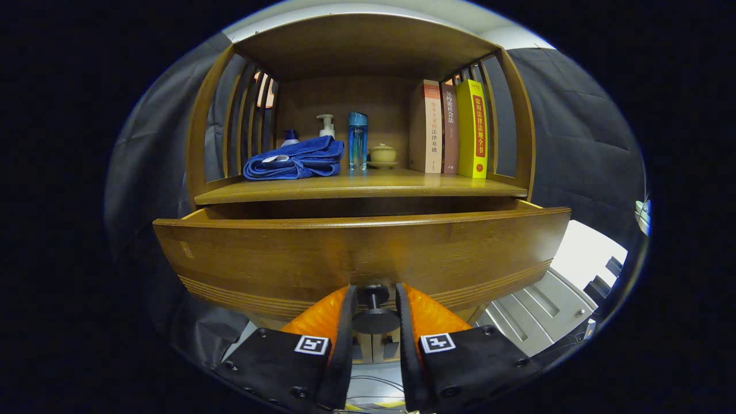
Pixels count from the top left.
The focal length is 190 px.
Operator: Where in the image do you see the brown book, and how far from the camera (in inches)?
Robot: (450, 129), 14.8 in
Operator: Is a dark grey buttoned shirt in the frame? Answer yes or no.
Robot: No.
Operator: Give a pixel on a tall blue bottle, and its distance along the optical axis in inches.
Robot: (356, 140), 18.8 in
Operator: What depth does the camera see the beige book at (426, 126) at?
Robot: 14.6 in.
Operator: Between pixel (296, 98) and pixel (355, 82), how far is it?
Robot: 7.6 in.
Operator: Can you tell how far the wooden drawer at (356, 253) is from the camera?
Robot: 5.1 in.
